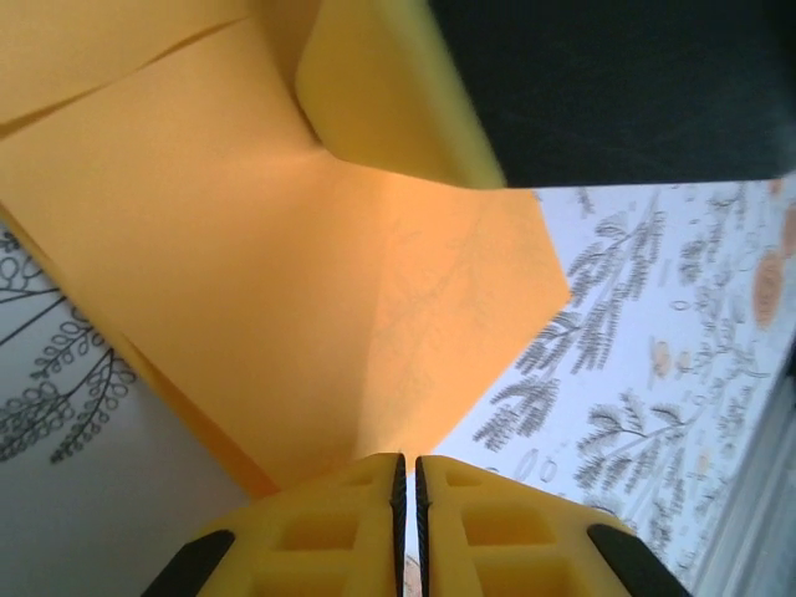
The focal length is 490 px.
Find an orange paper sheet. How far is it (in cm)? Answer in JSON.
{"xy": [321, 307], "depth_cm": 9.4}
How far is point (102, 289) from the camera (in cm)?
7.2
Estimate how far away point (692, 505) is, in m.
0.21
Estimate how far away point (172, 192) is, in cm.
7.6
